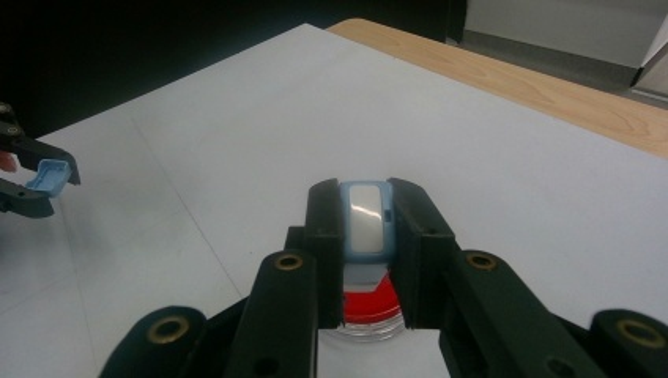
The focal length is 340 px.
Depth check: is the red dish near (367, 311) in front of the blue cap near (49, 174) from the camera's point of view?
yes
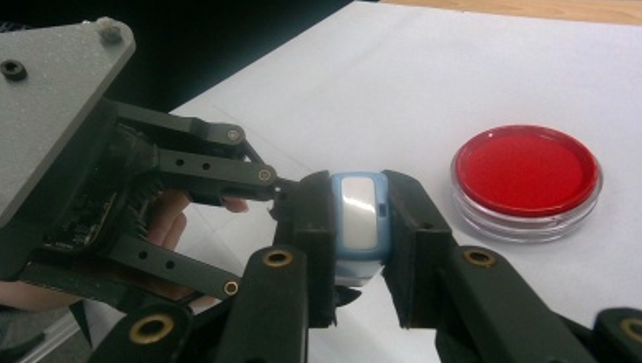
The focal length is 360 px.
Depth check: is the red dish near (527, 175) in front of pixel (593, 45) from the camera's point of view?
yes
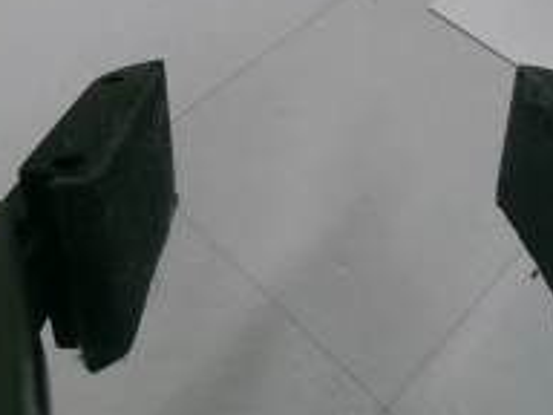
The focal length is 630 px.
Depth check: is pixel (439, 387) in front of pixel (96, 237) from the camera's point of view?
no
